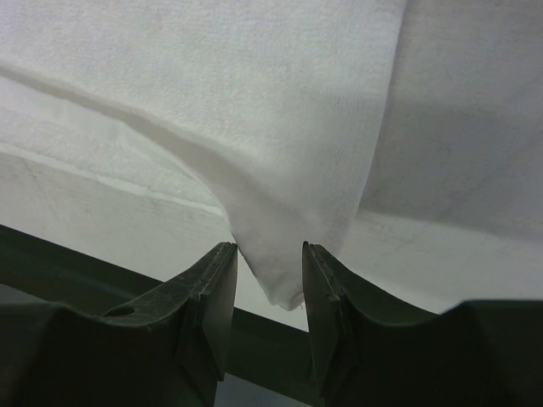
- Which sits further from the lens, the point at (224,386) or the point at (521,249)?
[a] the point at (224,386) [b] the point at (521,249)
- [a] the point at (224,386)
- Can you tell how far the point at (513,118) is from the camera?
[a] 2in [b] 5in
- [b] 5in
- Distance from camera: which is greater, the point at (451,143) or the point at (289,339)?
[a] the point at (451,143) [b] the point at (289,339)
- [b] the point at (289,339)
